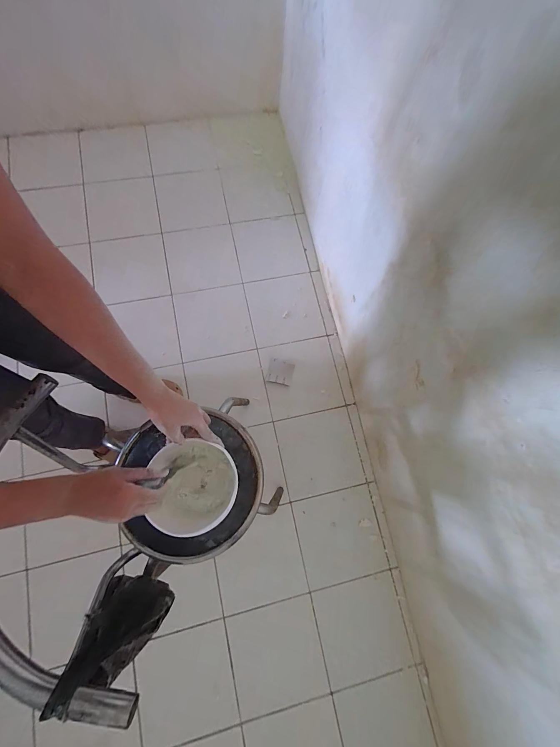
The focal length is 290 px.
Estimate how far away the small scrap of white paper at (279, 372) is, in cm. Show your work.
Opposite edges: (267, 369), (293, 376)
Physical size ≈ 10.7 cm
Size in the image = √((293 − 267)² + (376 − 369)²) = 27 px
Depth = focal length × physical size ÷ size in the image = 290 × 10.7 ÷ 27 = 114.9 cm
